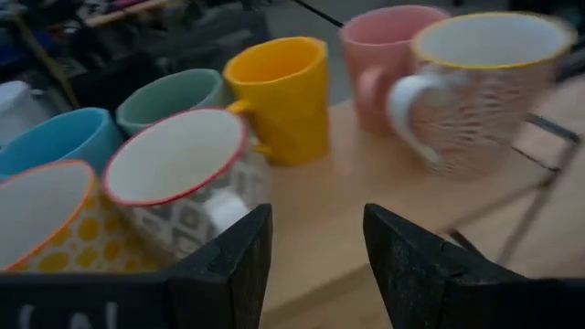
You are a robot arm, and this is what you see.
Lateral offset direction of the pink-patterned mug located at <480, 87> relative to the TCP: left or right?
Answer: Right
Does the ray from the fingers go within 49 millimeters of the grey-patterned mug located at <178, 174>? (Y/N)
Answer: N
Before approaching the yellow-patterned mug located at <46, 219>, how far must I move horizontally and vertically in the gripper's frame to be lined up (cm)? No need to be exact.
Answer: Left by 17 centimeters, down by 4 centimeters
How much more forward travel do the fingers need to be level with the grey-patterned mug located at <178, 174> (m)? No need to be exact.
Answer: 0.08 meters
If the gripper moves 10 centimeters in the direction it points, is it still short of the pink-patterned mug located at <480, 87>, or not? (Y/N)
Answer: N
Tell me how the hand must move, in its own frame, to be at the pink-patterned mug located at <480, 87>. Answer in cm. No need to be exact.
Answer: Right by 10 centimeters, up by 4 centimeters, forward by 8 centimeters
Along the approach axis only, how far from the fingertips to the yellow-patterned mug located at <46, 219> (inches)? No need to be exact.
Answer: 3 inches
